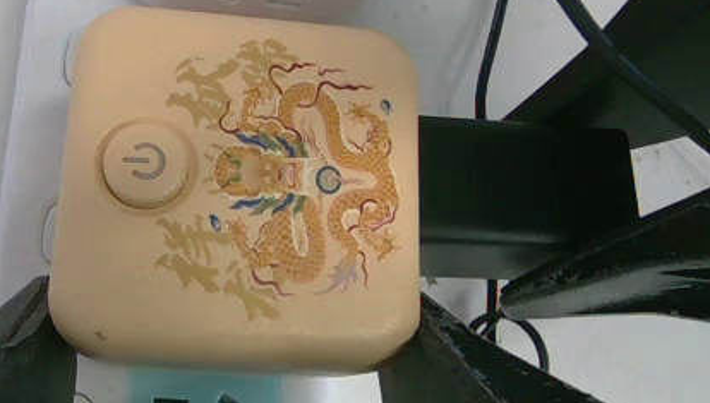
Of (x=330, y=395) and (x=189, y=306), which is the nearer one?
(x=189, y=306)

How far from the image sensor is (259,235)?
0.387 feet

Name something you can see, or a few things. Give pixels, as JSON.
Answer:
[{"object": "white power strip", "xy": [35, 114]}]

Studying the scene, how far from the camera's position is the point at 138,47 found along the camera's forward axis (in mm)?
119

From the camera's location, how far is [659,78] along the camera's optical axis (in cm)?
16.4

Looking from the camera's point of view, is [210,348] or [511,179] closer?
[210,348]

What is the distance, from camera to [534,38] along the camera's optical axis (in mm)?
333

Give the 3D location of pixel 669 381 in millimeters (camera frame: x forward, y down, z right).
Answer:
(318, 72, 124)

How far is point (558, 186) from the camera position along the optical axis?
0.169 metres

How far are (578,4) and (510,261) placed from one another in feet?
0.190

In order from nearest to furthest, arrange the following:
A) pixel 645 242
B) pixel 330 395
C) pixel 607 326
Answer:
1. pixel 645 242
2. pixel 330 395
3. pixel 607 326

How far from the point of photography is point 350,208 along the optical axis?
122 millimetres

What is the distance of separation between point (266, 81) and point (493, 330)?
0.172 meters

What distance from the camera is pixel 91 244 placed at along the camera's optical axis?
0.111 m

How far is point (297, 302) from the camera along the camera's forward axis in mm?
117

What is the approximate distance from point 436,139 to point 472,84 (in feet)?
0.499

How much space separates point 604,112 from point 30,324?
129mm

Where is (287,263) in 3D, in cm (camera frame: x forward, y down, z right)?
(11.8, 1.0, -1.1)
